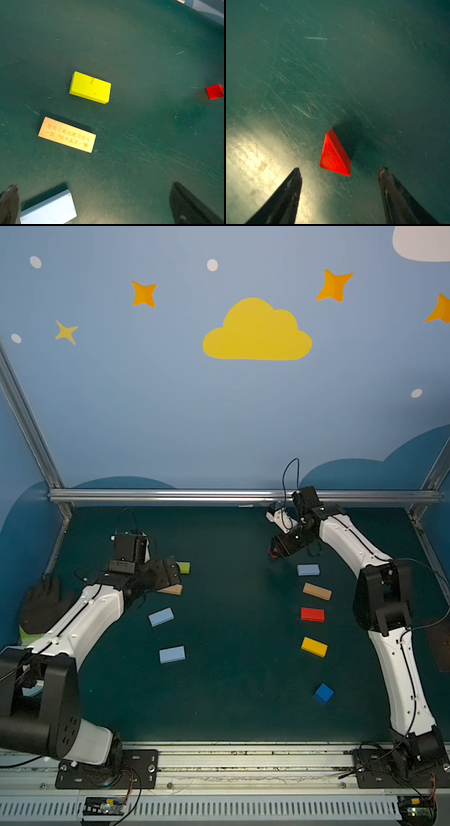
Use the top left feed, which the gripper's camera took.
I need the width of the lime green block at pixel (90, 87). ~3.1 cm
